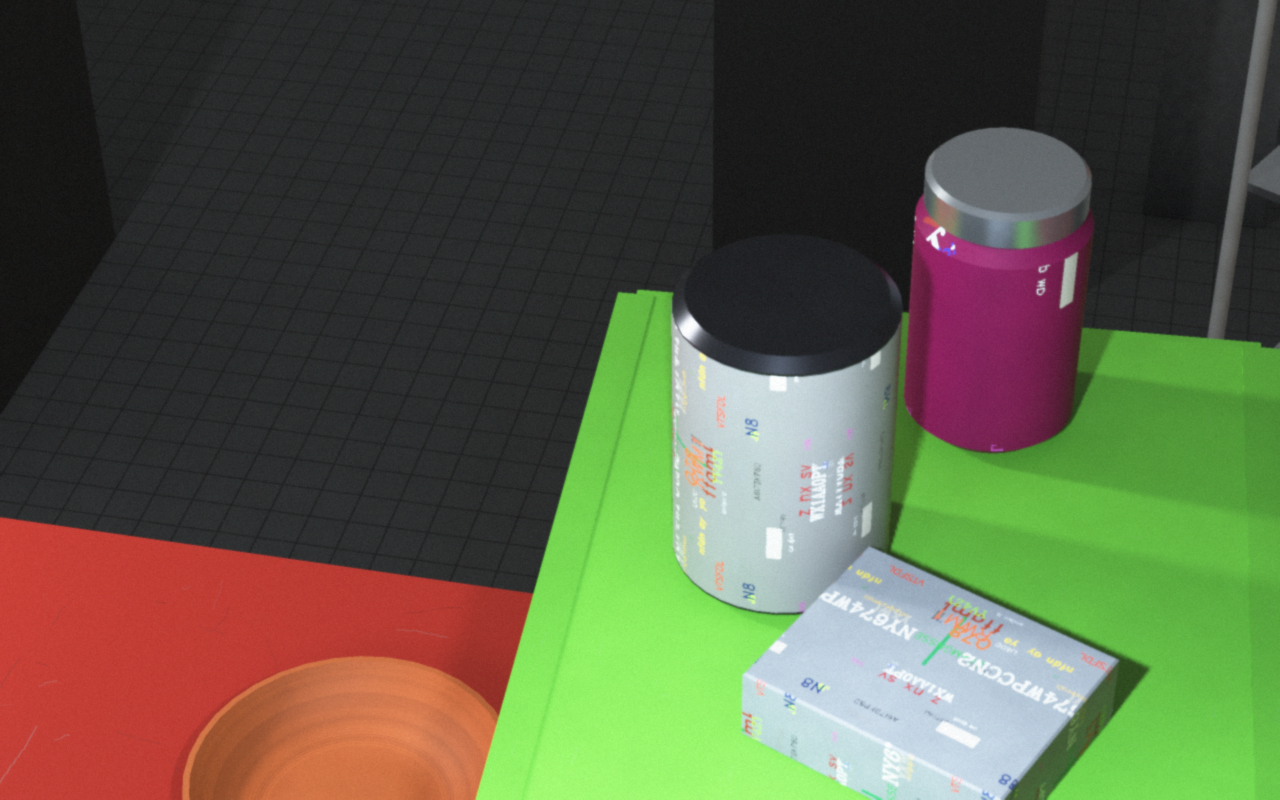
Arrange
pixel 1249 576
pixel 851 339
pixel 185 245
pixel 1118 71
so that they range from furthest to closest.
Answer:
pixel 1118 71 > pixel 185 245 > pixel 1249 576 > pixel 851 339

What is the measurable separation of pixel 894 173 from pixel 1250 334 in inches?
17.33

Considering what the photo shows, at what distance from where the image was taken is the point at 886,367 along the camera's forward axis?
83.3 centimetres

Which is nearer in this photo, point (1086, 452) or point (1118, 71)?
point (1086, 452)

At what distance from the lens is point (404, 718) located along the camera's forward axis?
1.241 m

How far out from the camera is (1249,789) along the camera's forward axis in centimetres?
81.9

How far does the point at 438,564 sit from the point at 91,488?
0.378m

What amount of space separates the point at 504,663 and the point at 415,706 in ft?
0.202

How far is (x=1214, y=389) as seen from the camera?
97.5 cm

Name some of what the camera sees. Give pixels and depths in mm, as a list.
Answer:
- jar (998, 289): 895 mm

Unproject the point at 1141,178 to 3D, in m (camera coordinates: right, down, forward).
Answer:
(0.587, -0.259, 3.075)

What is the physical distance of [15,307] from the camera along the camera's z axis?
2.759m

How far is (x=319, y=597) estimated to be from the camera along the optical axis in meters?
1.325

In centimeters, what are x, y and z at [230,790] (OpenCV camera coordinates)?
(-18.8, 17.9, 120.6)

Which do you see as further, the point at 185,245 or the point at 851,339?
the point at 185,245

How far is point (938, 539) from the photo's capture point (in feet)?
2.993

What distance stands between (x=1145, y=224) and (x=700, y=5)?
70.8 cm

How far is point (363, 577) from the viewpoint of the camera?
1.336 m
